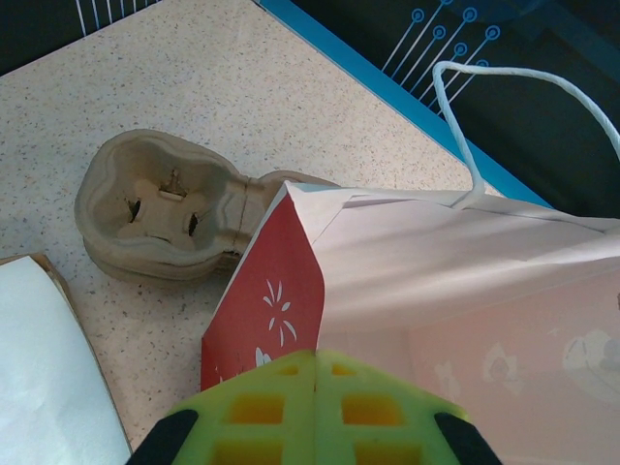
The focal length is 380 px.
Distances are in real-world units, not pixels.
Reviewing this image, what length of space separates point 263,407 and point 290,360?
14 mm

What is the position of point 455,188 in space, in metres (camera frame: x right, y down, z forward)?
(0.201, -0.060, 0.518)

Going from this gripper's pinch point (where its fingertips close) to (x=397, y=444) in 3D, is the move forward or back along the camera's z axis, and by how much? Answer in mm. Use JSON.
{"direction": "back", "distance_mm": 36}

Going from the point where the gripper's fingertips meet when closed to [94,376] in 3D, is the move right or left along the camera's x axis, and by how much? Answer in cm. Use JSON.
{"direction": "left", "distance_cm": 14.9}

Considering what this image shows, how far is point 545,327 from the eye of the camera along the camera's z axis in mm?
253

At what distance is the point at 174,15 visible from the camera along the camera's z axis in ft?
1.564

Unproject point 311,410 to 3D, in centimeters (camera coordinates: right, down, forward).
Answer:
(0.0, 3.0, 6.3)

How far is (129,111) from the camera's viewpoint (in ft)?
1.299

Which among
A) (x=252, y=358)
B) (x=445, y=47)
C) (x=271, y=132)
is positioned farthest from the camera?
(x=445, y=47)

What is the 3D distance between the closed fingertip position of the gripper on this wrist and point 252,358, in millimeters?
62

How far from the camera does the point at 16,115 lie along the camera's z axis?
353 mm

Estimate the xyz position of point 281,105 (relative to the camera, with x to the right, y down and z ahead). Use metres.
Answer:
(-0.036, -0.159, 0.473)

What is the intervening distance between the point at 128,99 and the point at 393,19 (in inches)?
14.58

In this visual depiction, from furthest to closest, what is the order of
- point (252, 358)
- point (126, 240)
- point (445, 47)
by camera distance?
point (445, 47) → point (126, 240) → point (252, 358)

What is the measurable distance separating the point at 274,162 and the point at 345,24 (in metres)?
0.287

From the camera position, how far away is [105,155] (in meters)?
0.262

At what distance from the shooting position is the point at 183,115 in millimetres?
417

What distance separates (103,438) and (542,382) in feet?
0.982

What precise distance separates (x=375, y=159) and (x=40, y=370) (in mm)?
403

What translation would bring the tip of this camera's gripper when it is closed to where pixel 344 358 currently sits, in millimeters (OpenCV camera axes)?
(6, -6, -9)

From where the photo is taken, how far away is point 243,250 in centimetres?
27.7

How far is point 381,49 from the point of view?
565 millimetres

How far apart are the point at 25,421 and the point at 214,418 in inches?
10.21

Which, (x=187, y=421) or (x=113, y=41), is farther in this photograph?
(x=113, y=41)

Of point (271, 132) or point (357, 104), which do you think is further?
point (357, 104)

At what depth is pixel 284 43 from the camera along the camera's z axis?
52.5 centimetres

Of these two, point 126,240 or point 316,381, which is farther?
point 126,240
